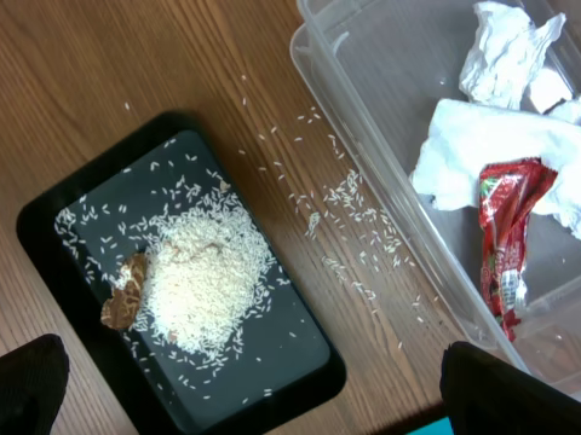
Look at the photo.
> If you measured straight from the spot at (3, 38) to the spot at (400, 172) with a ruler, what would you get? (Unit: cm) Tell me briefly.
The distance separating the spot at (3, 38) and the spot at (400, 172) is roughly 37.5 centimeters.
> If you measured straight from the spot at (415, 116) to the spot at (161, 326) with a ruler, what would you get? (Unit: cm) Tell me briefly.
The distance separating the spot at (415, 116) and the spot at (161, 326) is roughly 29.4 centimeters.
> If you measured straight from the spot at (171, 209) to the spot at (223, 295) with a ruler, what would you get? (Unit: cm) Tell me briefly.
The distance separating the spot at (171, 209) and the spot at (223, 295) is roughly 9.1 centimeters.
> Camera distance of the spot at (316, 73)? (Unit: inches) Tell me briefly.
The spot at (316, 73) has a depth from the camera of 13.4 inches.
